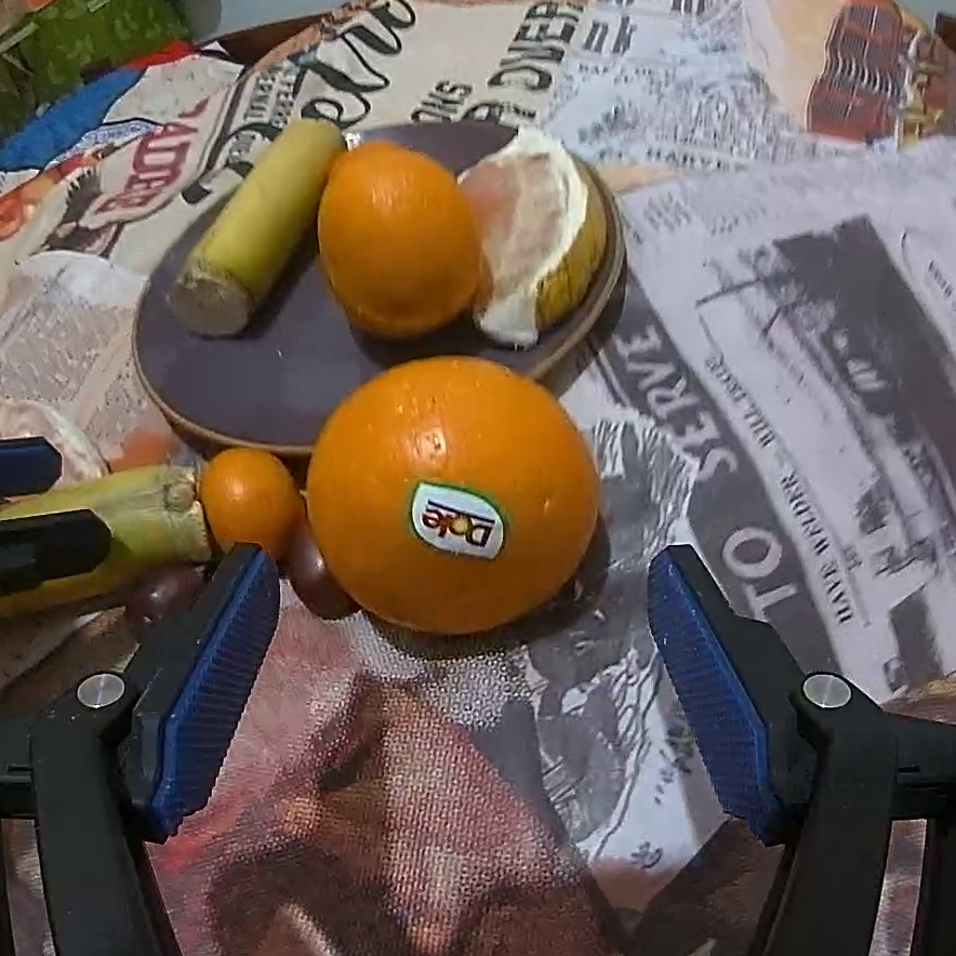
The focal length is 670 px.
Prompt: Where in the image do you see a Dole-stickered orange, and how far from the camera (in millimeters)? If it isn't there, say "missing".
Response: column 452, row 496, 127 mm

Prompt: If I'm looking through this camera, how far away is the newsprint tablecloth at column 912, row 348? I need it in millimeters. If it isn't there, say "missing".
Response: The depth is 201 mm.

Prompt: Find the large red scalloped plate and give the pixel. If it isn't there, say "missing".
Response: missing

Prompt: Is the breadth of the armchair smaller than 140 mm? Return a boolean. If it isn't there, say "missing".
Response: missing

